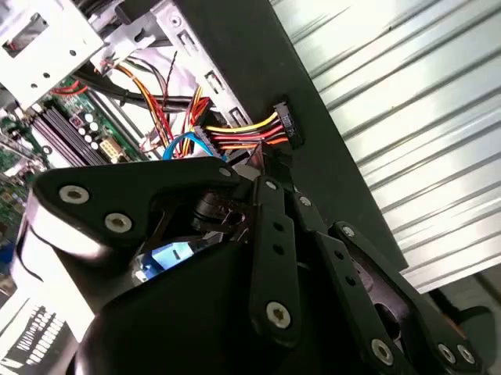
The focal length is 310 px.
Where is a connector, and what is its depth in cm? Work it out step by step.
Pixel: (293, 133)
Endpoints: (280, 103), (299, 146)
Size in pixels = √((299 - 280)² + (146 - 103)²) = 47 px
Real size ≈ 2.3 cm
Distance from the camera = focal length · real size / size in pixels = 310 · 2.3 / 47 = 15.2 cm
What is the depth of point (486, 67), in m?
0.312
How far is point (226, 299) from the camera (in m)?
0.071
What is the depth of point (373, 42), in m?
0.301
